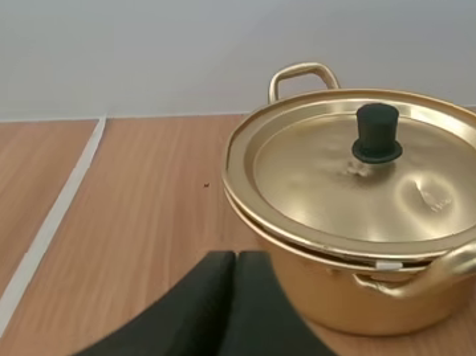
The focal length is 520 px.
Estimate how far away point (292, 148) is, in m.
0.303
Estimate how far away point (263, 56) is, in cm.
46.6
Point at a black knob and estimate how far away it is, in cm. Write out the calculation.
Position in the image: (377, 146)
Endpoints: (377, 103), (377, 163)
Size in pixels = 163 - 103 = 60 px
Real size: about 3.3 cm
Depth = focal length * real size / size in pixels = 520 * 3.3 / 60 = 28.6 cm
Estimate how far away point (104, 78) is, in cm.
46.9
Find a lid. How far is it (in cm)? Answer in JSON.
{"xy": [358, 174], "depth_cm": 27.1}
